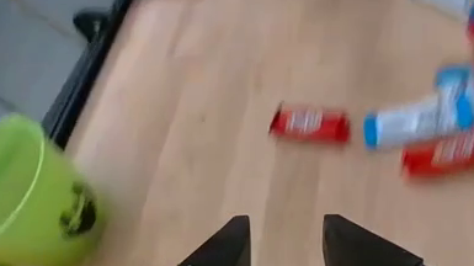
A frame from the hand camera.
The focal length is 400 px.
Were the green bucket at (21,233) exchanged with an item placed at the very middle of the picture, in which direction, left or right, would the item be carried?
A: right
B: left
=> B
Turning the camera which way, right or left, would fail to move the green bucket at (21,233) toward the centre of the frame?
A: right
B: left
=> A
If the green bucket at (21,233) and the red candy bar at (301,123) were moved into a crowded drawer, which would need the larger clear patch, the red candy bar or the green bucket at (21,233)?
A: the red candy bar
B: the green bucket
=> B
